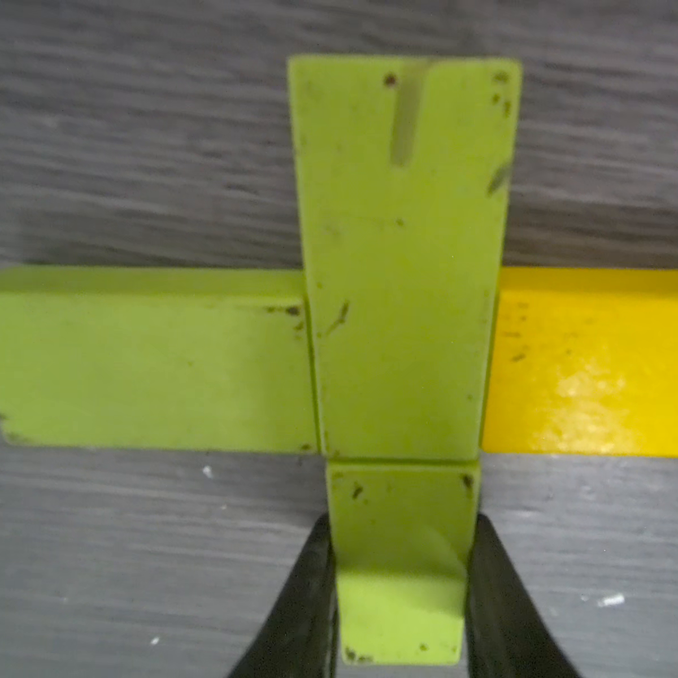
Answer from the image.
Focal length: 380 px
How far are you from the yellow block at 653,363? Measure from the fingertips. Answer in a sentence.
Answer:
Distance from the claw tips to the yellow block at 653,363 is estimated at 7.0 cm.
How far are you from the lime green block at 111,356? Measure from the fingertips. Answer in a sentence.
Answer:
Distance from the claw tips to the lime green block at 111,356 is estimated at 7.3 cm.
